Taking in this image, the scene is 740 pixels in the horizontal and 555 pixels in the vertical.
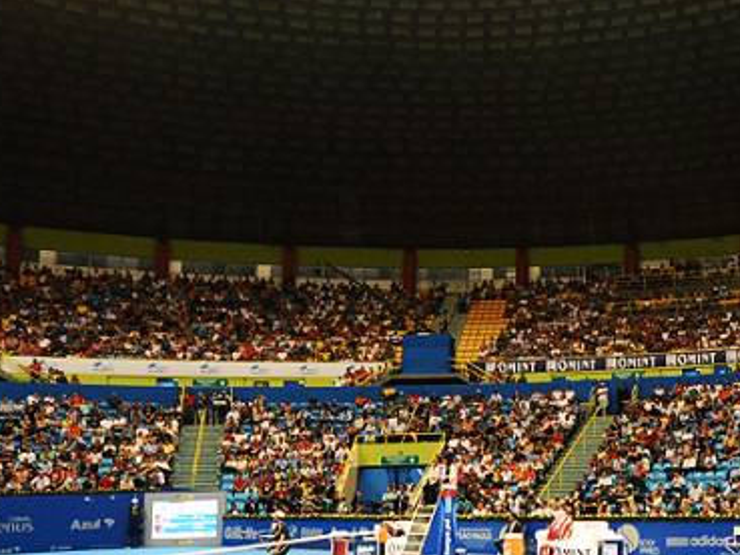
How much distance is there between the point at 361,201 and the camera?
179 feet

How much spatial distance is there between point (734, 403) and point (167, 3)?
86.4 ft

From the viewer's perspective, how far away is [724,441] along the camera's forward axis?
3897cm

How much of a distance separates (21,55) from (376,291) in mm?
20643

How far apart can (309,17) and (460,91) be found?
711 centimetres

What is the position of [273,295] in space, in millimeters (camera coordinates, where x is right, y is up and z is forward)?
(-4573, -860, 57309)

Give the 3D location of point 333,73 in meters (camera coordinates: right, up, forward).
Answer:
(-1.43, 8.51, 48.19)

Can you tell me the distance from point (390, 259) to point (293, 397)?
1153 cm

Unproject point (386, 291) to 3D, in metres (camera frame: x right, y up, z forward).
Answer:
(0.90, -0.70, 58.69)

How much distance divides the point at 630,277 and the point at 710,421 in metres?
15.1

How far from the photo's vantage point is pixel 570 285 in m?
56.0

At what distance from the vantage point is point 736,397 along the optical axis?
136ft

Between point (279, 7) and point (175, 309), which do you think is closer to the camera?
point (279, 7)

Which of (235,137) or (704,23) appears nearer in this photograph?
(704,23)

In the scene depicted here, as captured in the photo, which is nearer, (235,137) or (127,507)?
(127,507)

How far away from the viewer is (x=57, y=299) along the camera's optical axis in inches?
2135

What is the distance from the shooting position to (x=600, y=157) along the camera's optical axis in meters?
50.7

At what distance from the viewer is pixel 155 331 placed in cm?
5360

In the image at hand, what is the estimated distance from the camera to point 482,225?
55.3 meters

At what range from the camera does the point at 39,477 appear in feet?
141

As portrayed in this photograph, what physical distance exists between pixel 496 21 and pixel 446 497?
21553 mm
